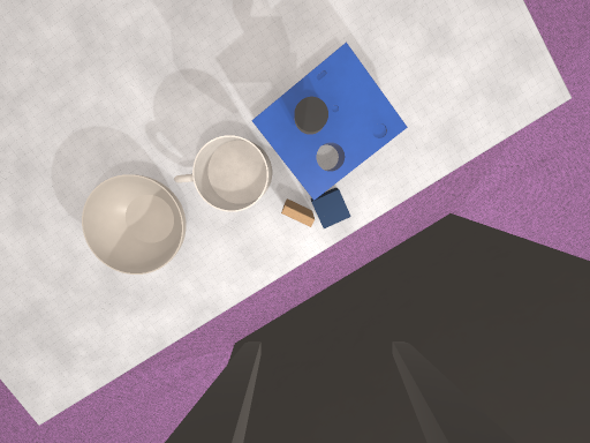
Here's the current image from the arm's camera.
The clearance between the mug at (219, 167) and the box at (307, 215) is 3 centimetres.
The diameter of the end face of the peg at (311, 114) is 4 centimetres.
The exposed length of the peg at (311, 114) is 4 centimetres.
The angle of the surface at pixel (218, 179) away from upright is 90 deg.
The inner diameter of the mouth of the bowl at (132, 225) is 14 centimetres.
